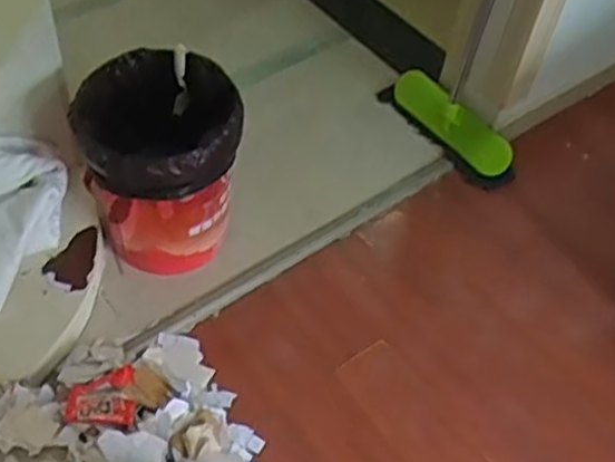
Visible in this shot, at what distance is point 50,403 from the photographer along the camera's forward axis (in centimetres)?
129.9

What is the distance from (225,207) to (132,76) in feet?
1.082

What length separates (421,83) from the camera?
5.849ft

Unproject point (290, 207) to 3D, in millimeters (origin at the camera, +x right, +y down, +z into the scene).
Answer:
(-39, -54, 1732)

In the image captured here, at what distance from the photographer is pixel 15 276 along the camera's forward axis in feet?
4.652

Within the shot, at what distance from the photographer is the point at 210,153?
133.1 cm

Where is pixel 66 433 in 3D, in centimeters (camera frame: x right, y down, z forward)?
(-40.4, 33.9, 126.3)

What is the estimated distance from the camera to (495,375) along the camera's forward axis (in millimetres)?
1525

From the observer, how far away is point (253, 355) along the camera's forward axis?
153.7 cm

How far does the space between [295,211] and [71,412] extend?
69.1 centimetres

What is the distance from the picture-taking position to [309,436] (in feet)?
4.712

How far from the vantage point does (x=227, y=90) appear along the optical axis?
58.59 inches

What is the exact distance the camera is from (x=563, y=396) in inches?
58.07

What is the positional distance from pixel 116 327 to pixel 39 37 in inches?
23.10

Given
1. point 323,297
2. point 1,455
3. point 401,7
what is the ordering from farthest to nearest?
point 401,7 > point 323,297 > point 1,455

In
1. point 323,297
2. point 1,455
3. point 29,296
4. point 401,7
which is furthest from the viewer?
point 401,7

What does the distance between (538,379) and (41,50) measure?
44.49 inches

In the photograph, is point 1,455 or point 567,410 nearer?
point 1,455

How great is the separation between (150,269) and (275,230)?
0.293 metres

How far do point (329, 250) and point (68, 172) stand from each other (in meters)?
0.578

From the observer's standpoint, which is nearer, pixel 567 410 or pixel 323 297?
pixel 567 410

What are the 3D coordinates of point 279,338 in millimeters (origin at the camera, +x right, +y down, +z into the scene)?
(-58, 220, 1565)
